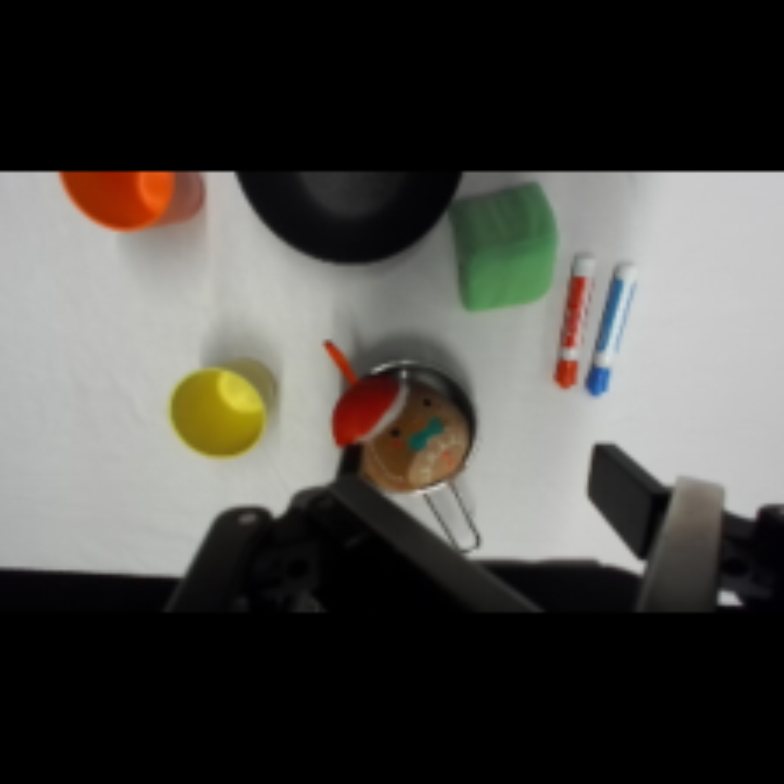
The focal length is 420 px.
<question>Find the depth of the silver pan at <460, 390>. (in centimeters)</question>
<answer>38 cm</answer>
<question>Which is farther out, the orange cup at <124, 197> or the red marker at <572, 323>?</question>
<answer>the red marker</answer>
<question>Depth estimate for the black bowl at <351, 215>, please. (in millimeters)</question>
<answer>377 mm</answer>
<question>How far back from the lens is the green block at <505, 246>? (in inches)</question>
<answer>14 in</answer>
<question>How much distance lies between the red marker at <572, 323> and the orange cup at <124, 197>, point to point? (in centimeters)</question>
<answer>41 cm</answer>
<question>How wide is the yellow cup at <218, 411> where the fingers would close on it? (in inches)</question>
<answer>4 in</answer>
